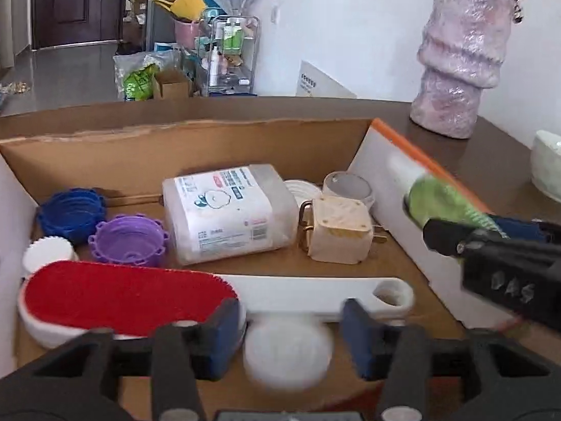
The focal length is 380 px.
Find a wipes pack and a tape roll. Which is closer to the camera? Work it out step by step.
Wipes pack: pixel (227, 212), depth: about 23.5 cm
Tape roll: pixel (347, 187), depth: about 31.7 cm
Compare the depths: 23.5 < 31.7
Answer: wipes pack
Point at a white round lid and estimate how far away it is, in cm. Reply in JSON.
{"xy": [286, 357], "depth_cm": 18.2}
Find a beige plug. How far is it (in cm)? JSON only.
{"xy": [337, 229], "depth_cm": 25.5}
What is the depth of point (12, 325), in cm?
17.2
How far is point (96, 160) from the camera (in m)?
0.260
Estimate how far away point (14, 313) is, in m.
0.178
